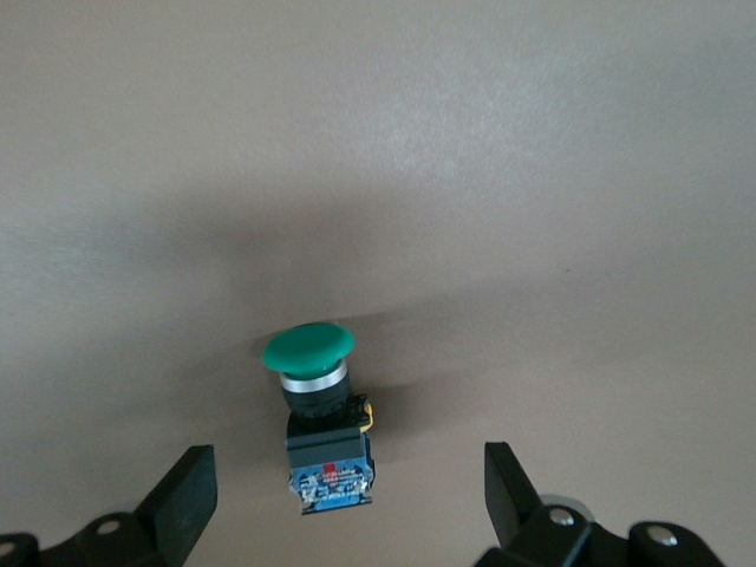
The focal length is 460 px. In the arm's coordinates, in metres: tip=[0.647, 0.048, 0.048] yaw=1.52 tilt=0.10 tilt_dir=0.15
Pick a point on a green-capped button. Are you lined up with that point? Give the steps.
Green-capped button: pixel (308, 351)
Spot straight below the gripper: (354, 396)
Error right in the picture ≈ -0.018 m
Error up in the picture ≈ 0.026 m
Picture right, in the arm's axes = (cos(yaw), sin(yaw)) = (cos(1.52), sin(1.52)) = (0.051, 0.999)
Picture up, in the arm's axes = (-sin(yaw), cos(yaw)) = (-0.999, 0.051)
Move = error right × picture right + error up × picture up = -0.018 × (0.051, 0.999) + 0.026 × (-0.999, 0.051) = (-0.027, -0.017) m
New position = tip + move = (0.647, 0.048) + (-0.027, -0.017) = (0.620, 0.031) m
Length of the move = √((-0.027)² + (-0.017)²) = 0.032 m
Lined up (within 0.02 m)? 0.032 ≥ 0.02, so no
